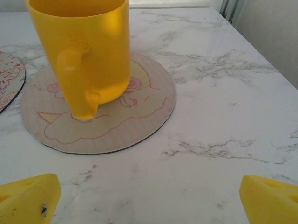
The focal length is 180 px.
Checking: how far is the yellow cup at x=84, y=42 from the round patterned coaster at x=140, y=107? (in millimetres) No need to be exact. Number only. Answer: 94
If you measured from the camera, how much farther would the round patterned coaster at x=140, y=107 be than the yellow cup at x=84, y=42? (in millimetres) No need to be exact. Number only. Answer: 72
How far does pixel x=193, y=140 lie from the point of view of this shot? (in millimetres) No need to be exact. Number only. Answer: 186
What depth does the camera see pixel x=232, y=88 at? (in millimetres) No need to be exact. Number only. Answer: 240
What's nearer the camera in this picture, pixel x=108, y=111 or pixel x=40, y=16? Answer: pixel x=40, y=16
